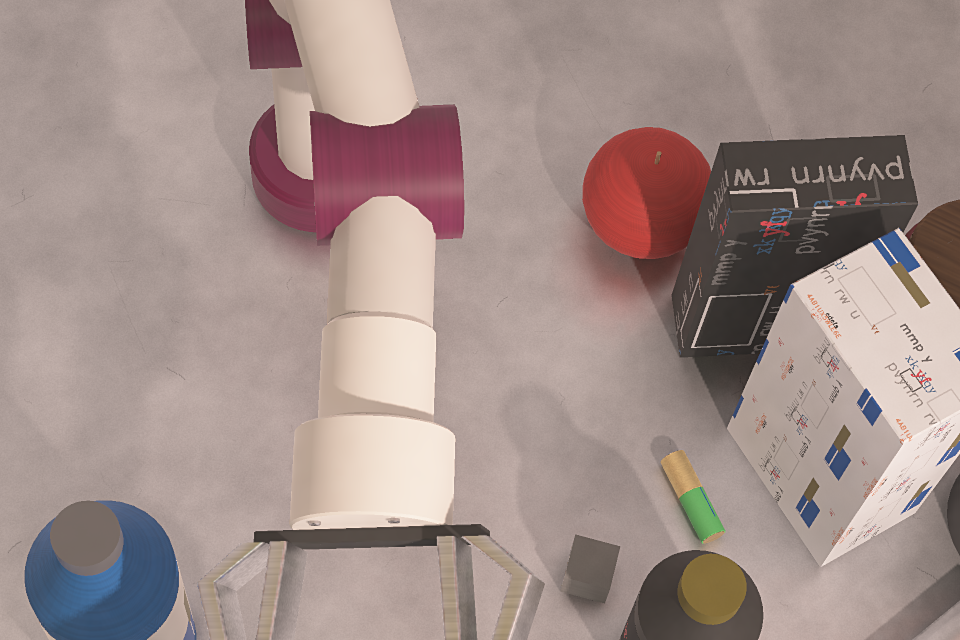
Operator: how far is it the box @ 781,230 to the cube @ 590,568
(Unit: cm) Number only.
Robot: 20
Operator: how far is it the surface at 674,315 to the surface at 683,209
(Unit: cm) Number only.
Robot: 7
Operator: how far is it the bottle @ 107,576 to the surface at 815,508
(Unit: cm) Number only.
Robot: 37
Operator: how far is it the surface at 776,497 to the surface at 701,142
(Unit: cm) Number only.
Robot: 22
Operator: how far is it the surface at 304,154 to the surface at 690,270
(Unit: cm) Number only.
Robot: 22
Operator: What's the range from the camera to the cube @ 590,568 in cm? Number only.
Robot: 100
